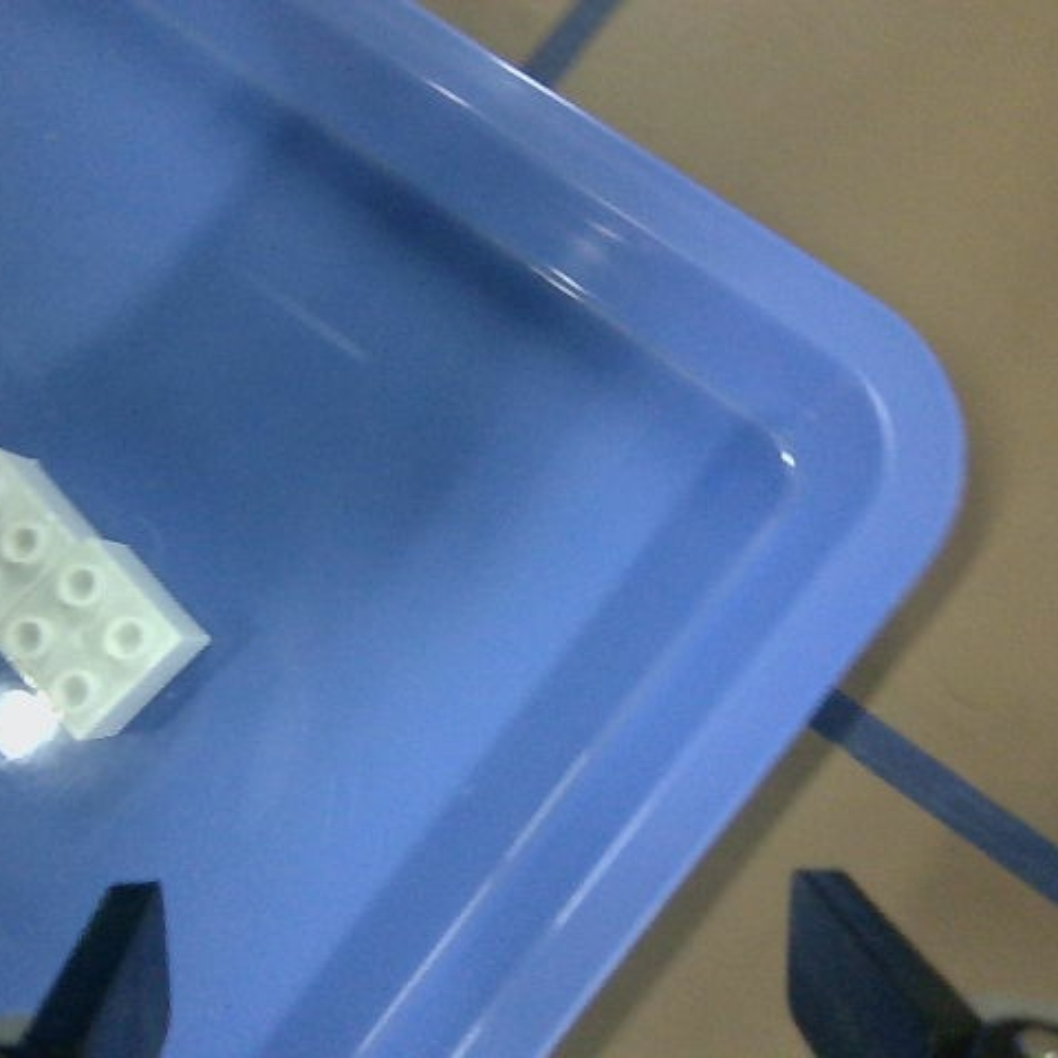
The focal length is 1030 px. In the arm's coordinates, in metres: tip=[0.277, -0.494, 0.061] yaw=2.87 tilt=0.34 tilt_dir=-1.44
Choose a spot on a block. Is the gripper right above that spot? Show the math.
Block: pixel (84, 622)
Where the gripper would land: (494, 853)
Error right in the picture ≈ -0.085 m
Error up in the picture ≈ 0.052 m
Picture right, in the arm's axes = (cos(yaw), sin(yaw)) = (cos(2.87), sin(2.87)) = (-0.963, 0.268)
Picture up, in the arm's axes = (-sin(yaw), cos(yaw)) = (-0.268, -0.963)
Move = error right × picture right + error up × picture up = -0.085 × (-0.963, 0.268) + 0.052 × (-0.268, -0.963) = (0.068, -0.073) m
Target = tip + move = (0.277, -0.494) + (0.068, -0.073) = (0.345, -0.567) m
Length of the move = √(0.068² + (-0.073)²) = 0.100 m
Lined up (within 0.02 m)? 0.100 ≥ 0.02, so no
